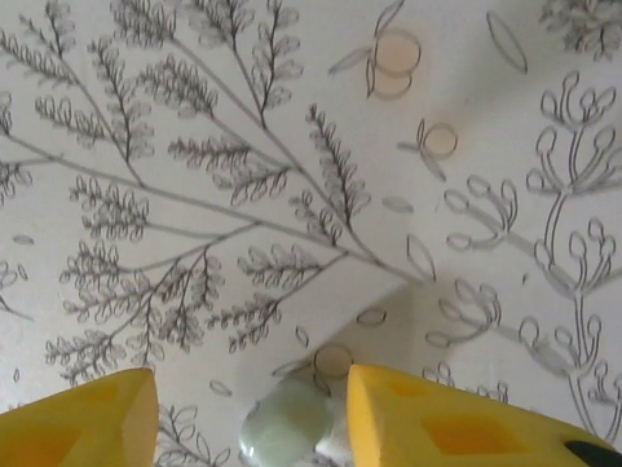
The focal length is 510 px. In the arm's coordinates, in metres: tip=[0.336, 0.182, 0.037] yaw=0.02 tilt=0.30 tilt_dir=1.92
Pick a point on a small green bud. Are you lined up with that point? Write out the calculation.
Small green bud: pixel (285, 430)
Spot straight below the gripper: (261, 335)
Error right in the picture ~ 0.006 m
Error up in the picture ~ -0.019 m
Picture right, in the arm's axes = (cos(yaw), sin(yaw)) = (cos(0.02), sin(0.02)) = (1.000, 0.020)
Picture up, in the arm's axes = (-sin(yaw), cos(yaw)) = (-0.020, 1.000)
Move = error right * picture right + error up * picture up = 0.006 * (1.000, 0.020) + (-0.019) * (-0.020, 1.000) = (0.006, -0.019) m
New position = tip + move = (0.336, 0.182) + (0.006, -0.019) = (0.342, 0.163) m
Distance to move = sqrt(0.006**2 + (-0.019)**2) = 0.01992 m
Lined up (within 0.02 m)? 0.01992 < 0.02, so yes
